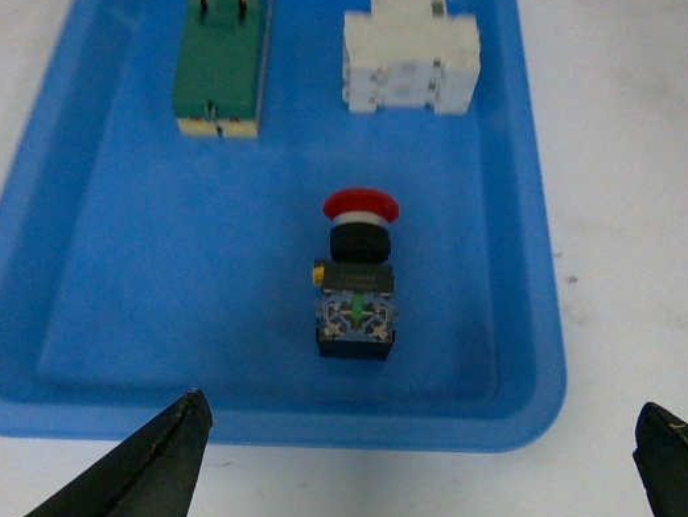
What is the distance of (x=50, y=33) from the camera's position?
34.7 cm

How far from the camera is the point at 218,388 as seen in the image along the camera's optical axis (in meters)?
0.247

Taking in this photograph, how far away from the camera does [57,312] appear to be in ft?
0.851

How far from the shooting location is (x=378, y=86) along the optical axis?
0.307m

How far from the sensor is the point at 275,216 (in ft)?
0.949

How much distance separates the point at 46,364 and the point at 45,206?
0.076 m

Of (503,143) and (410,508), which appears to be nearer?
(410,508)

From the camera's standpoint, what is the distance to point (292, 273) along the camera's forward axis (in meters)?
0.274

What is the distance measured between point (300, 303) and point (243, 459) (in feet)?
0.257

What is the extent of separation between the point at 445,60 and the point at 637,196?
0.137 metres

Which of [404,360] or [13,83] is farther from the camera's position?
[13,83]

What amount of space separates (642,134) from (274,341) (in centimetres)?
26.0

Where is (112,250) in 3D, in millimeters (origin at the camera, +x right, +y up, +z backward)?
(-119, 4, -278)

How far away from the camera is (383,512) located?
0.737 feet

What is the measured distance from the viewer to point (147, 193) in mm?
294

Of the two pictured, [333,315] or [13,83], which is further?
[13,83]

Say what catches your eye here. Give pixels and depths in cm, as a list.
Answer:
- red-capped black push-button (357, 294): 23.4 cm
- blue plastic tray (118, 294): 26.7 cm

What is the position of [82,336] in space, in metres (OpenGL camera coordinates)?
(-0.126, -0.038, -0.257)
